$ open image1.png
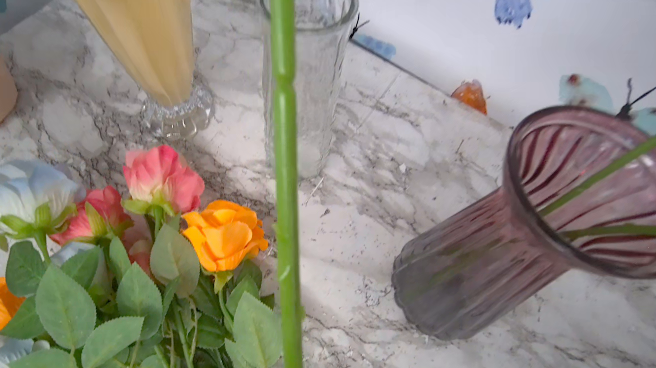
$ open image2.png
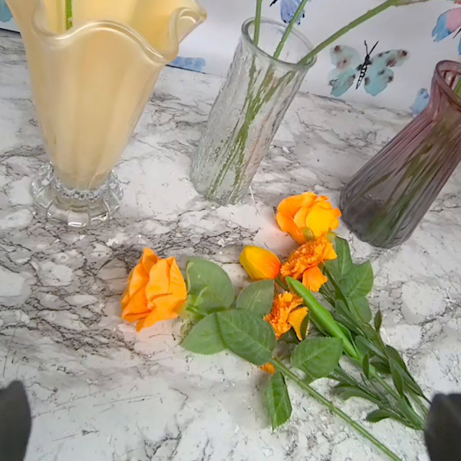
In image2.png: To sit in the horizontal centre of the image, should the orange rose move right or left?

Right

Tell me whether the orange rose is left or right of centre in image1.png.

Left

